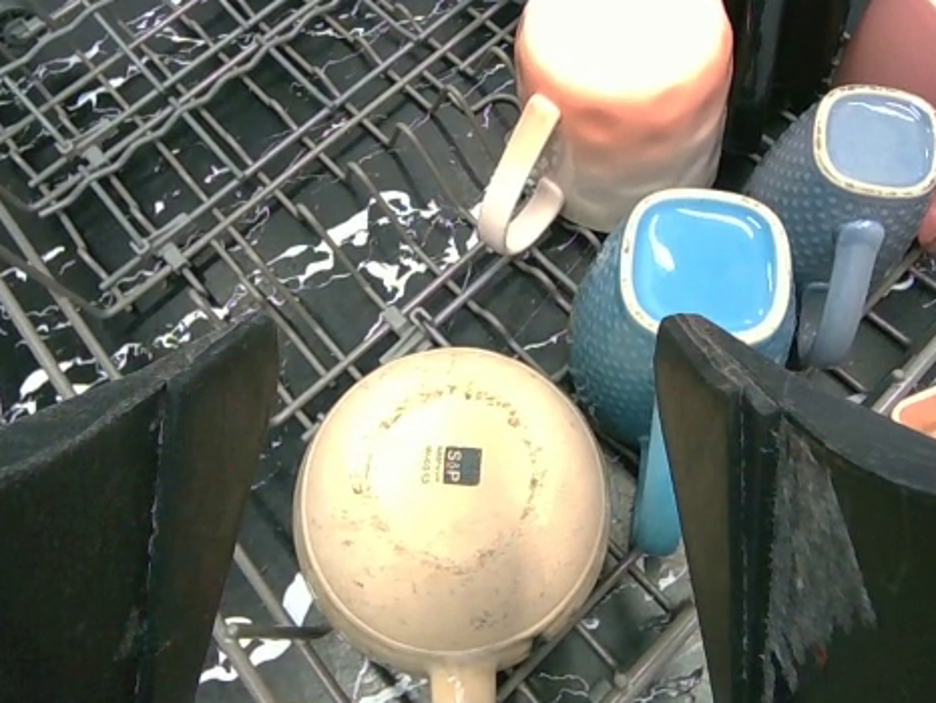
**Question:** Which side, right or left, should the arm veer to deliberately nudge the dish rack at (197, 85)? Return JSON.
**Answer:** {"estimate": "left"}

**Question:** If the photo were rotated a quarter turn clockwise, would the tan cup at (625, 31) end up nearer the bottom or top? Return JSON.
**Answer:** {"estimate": "bottom"}

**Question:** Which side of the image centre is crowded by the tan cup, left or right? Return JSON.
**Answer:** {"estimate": "right"}

